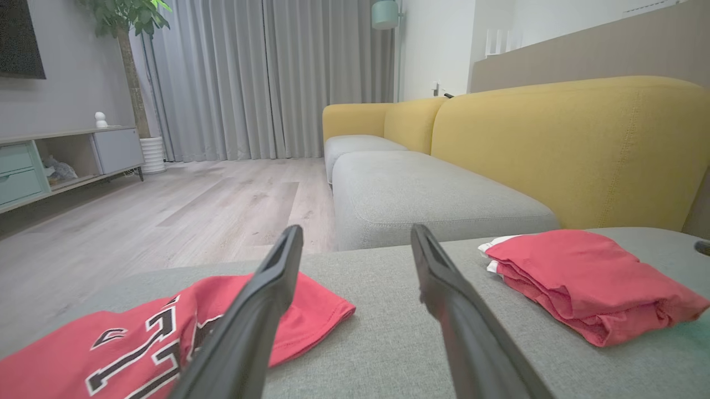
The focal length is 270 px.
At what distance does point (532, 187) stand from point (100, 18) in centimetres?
359.5

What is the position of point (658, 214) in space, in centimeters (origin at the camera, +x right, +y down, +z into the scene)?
(76.4, 0.7, 64.4)

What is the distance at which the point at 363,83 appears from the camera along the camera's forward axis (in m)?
3.474

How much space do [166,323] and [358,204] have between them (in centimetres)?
59.2

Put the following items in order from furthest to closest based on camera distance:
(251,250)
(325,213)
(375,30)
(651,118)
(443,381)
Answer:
(375,30) → (325,213) → (251,250) → (651,118) → (443,381)

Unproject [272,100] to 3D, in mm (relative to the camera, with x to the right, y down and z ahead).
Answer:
(-1035, -1399, 3389)

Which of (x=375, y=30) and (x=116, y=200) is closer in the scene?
(x=116, y=200)

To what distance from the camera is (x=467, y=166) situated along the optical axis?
49.06 inches

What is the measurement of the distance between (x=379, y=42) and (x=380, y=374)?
3.866 m

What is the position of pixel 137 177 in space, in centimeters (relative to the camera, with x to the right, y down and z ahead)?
(-215.6, -34.5, 262.5)

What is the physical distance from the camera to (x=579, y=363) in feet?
0.706

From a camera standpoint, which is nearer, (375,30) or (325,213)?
(325,213)

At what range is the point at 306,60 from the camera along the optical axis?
10.826ft

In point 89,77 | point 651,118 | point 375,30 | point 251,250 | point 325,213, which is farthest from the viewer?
point 375,30

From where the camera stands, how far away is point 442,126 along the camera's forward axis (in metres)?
1.519

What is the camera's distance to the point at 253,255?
1.179 metres

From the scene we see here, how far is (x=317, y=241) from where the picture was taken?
1.299 m

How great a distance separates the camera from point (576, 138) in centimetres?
70.2

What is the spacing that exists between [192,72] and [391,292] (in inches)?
153.79

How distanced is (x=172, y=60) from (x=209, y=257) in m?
3.183

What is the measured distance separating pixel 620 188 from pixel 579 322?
594 mm

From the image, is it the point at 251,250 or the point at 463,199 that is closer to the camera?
the point at 463,199

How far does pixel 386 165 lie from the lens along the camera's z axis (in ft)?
3.750
